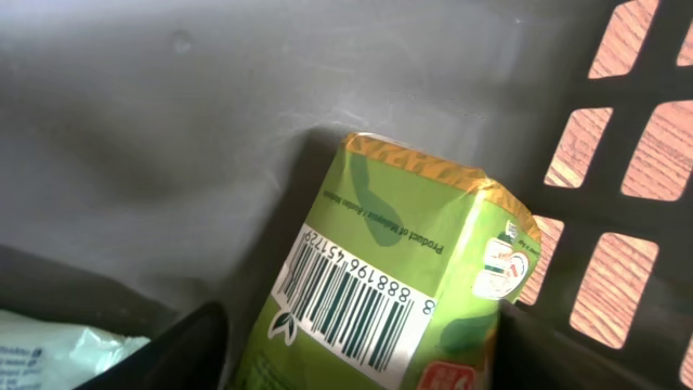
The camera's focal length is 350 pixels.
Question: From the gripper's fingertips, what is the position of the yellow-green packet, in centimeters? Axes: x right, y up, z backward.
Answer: (1.4, 2.4, 2.7)

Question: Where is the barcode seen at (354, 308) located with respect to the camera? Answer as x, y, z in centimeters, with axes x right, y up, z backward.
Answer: (0.1, -2.2, -6.9)

